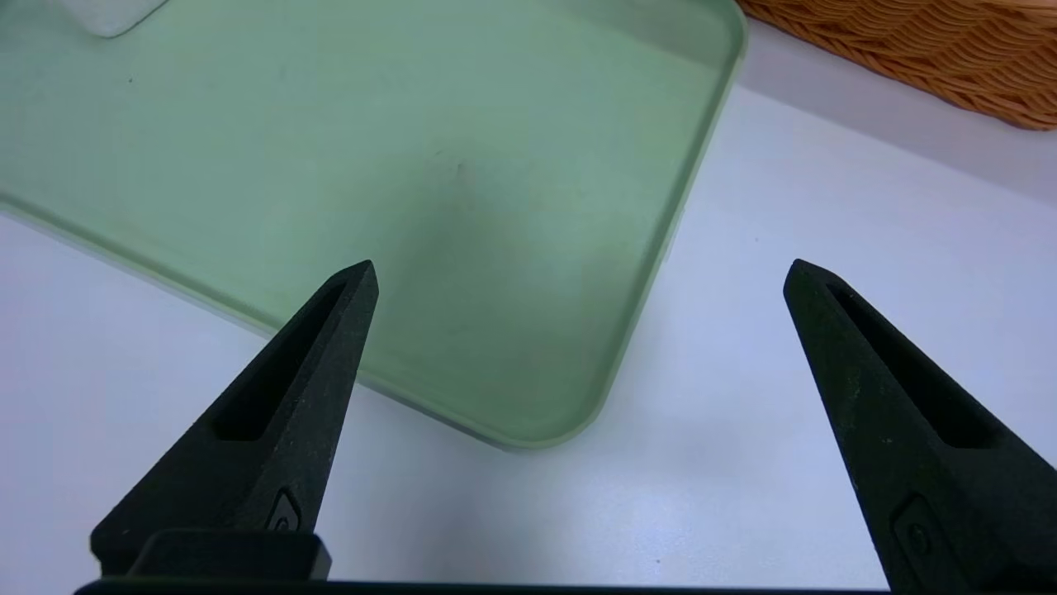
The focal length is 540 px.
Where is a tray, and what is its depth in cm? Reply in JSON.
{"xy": [262, 143], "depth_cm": 27.3}
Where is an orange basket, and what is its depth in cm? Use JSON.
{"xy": [970, 50], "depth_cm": 25.2}
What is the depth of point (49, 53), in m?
0.284
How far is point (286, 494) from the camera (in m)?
0.071
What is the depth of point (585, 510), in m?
0.229
